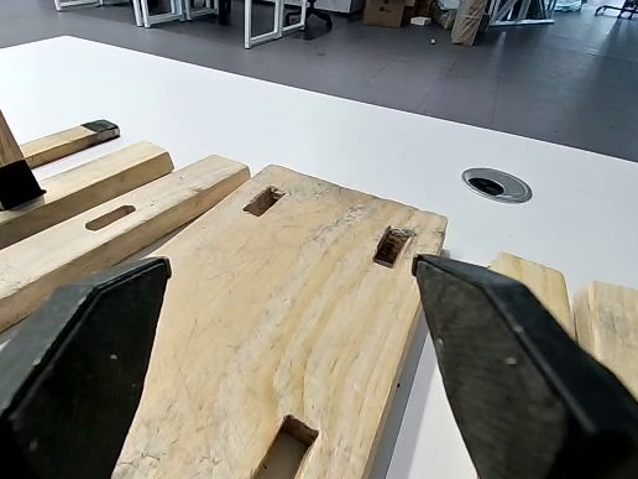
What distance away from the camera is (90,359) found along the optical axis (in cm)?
6.3

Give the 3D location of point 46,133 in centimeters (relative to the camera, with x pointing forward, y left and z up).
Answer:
(34.4, 26.0, 10.1)

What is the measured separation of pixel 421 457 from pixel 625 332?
125 mm

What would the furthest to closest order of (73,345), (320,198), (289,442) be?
1. (320,198)
2. (289,442)
3. (73,345)

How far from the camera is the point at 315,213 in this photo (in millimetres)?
243

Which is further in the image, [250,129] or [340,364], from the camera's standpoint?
[250,129]

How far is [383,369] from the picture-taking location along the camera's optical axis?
159 mm

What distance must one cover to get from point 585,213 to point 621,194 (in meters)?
0.06

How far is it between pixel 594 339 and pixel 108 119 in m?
0.43

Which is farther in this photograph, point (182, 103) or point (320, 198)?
point (182, 103)

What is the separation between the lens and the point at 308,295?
0.613 ft

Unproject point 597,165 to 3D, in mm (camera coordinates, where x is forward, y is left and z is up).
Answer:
(402, -283, 75)

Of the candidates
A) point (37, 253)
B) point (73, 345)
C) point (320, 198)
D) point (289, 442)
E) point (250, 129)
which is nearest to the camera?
point (73, 345)

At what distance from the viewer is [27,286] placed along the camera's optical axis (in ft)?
0.59

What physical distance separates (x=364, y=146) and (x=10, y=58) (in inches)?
20.12

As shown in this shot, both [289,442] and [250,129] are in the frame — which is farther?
[250,129]

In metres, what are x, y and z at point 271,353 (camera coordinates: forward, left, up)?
(0.159, 0.020, -0.049)

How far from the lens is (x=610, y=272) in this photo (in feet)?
0.88

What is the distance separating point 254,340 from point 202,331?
24 mm

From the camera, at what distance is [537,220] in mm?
309

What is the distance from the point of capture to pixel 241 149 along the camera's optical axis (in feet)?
1.17

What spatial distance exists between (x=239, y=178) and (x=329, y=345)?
16.7 cm

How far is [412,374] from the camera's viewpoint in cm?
18.8
